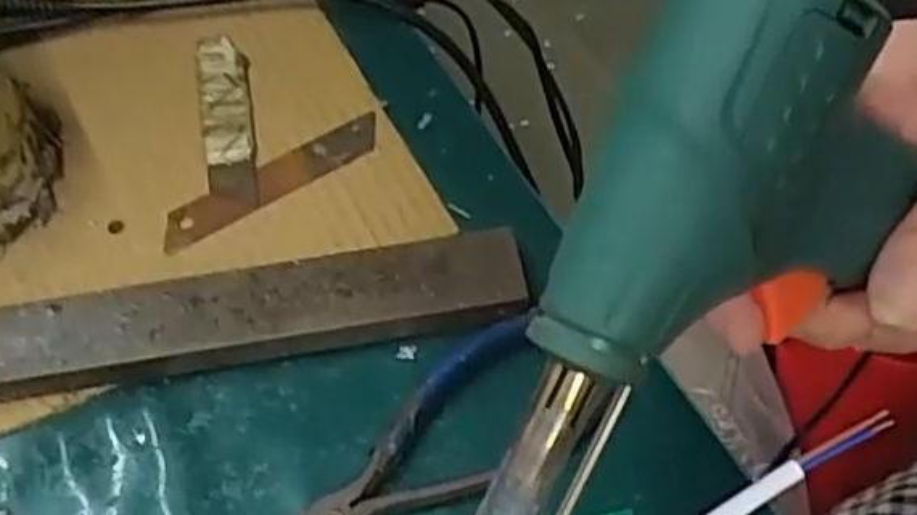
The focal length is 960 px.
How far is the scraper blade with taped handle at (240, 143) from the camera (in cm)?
37.2
